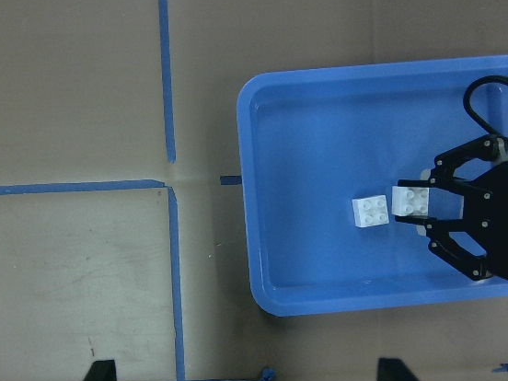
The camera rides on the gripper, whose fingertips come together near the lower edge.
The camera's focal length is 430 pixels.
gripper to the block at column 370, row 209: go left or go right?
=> right
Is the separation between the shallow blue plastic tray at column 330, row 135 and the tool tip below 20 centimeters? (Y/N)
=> N
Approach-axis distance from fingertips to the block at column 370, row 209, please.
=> 32.4 centimeters
